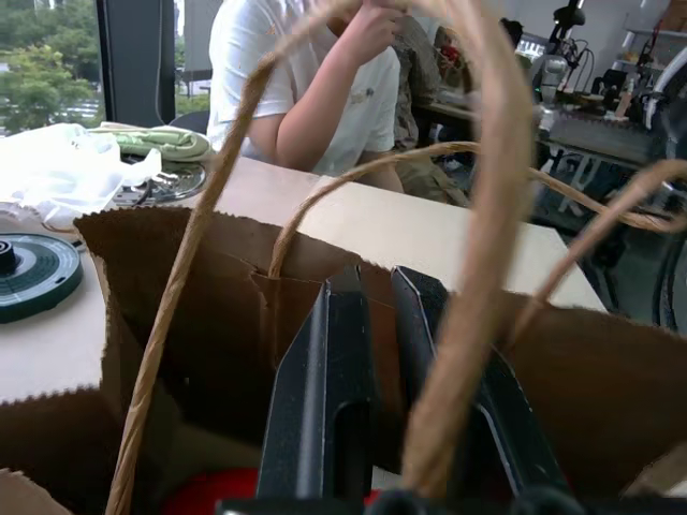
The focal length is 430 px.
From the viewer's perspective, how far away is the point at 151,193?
0.515 metres

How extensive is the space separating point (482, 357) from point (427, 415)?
0.044ft

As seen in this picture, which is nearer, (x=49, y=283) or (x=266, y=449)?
(x=266, y=449)

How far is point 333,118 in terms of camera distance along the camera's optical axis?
73.5cm

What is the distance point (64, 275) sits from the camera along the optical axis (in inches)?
13.23

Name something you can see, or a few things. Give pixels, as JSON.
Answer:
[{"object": "white shirt", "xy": [283, 88]}]

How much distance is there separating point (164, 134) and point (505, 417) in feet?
2.121

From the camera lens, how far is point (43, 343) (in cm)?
29.3

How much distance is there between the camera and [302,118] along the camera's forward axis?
730 millimetres

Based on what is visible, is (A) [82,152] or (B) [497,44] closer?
(B) [497,44]

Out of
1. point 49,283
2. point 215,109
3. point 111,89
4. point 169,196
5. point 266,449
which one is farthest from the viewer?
point 111,89

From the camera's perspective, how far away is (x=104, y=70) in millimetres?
1210

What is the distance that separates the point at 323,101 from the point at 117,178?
0.383 meters

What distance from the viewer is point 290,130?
0.746 metres

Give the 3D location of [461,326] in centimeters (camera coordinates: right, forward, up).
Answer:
(2.0, 7.1, -1.1)

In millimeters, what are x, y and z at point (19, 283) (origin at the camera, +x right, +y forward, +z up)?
(-242, 315, -17)

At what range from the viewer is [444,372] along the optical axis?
0.070m

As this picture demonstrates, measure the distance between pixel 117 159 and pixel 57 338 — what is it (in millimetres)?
311
